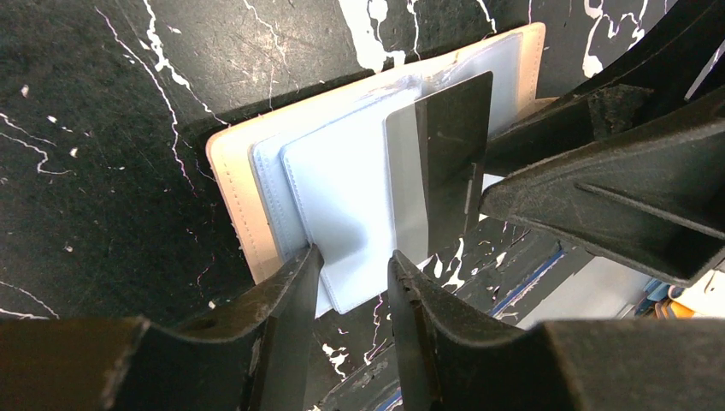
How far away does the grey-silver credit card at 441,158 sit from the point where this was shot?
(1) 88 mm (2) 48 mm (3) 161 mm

3

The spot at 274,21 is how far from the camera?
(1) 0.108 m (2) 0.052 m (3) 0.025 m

1

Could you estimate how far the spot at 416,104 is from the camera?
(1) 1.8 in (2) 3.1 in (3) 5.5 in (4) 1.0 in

3

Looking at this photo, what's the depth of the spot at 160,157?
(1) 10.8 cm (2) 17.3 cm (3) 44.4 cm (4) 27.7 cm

1

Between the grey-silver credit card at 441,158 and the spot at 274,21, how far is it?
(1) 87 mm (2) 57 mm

1

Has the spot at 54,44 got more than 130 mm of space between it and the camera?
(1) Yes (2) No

2

